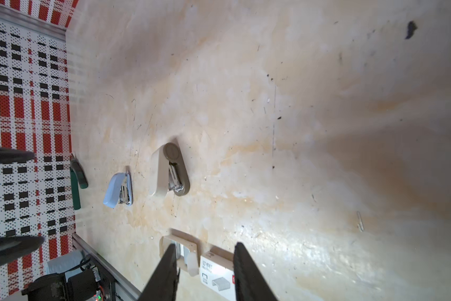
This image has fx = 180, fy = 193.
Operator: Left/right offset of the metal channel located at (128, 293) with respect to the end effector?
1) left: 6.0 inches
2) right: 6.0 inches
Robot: 1) left: 6.0 inches
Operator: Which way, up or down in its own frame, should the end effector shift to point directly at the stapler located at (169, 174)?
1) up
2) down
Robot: 2) down
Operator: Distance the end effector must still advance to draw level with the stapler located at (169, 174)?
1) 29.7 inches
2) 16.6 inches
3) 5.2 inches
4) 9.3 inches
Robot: 3) 5.2 inches
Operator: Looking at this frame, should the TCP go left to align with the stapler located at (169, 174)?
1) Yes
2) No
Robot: 1) Yes
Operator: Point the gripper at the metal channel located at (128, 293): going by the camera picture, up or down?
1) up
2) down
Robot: 2) down
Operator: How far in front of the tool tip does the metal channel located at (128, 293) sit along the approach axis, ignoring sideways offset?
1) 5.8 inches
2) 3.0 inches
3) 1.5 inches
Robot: 1) 5.8 inches
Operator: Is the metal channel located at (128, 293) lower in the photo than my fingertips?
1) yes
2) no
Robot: 1) yes
